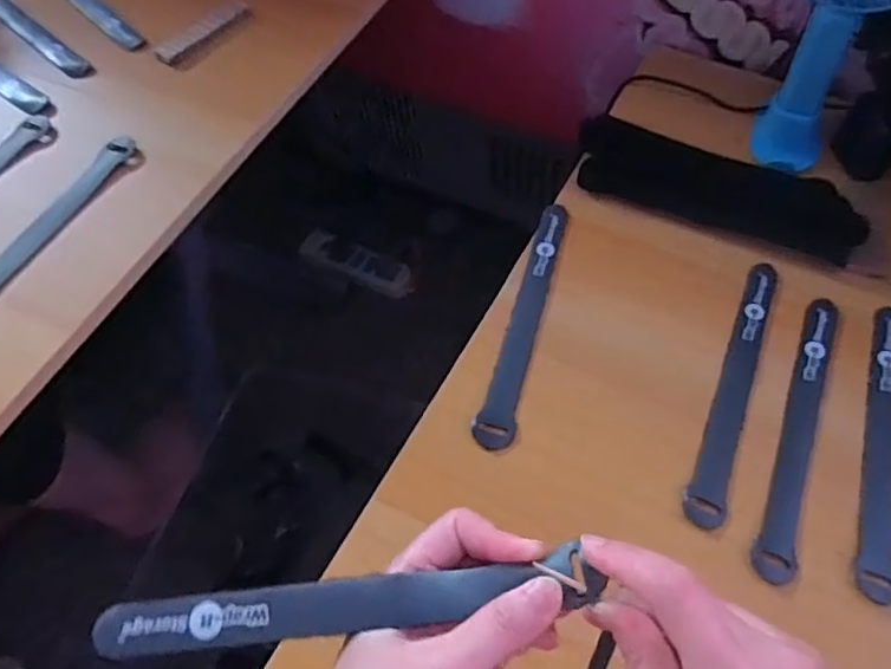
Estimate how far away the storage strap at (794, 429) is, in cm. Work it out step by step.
Endpoints: (818, 299), (770, 585)
Real size ≈ 17.9 cm
Size in the image = √((818 - 770)² + (585 - 299)²) = 290 px
Focal length ≈ 680 px
Distance from the camera = focal length · real size / size in the image = 680 · 17.9 / 290 = 42.0 cm
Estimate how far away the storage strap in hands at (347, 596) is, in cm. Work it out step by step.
Endpoints: (94, 643), (598, 572)
Real size ≈ 20.0 cm
Size in the image = √((598 - 94)² + (643 - 572)²) = 509 px
Distance from the camera = focal length · real size / size in the image = 680 · 20.0 / 509 = 26.7 cm
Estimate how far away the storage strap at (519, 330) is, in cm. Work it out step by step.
Endpoints: (566, 209), (486, 450)
Real size ≈ 17.2 cm
Size in the image = √((566 - 486)² + (450 - 209)²) = 254 px
Distance from the camera = focal length · real size / size in the image = 680 · 17.2 / 254 = 46.0 cm
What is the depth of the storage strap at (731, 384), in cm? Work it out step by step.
Endpoints: (758, 263), (700, 527)
Real size ≈ 17.3 cm
Size in the image = √((758 - 700)² + (527 - 263)²) = 270 px
Distance from the camera = focal length · real size / size in the image = 680 · 17.3 / 270 = 43.6 cm
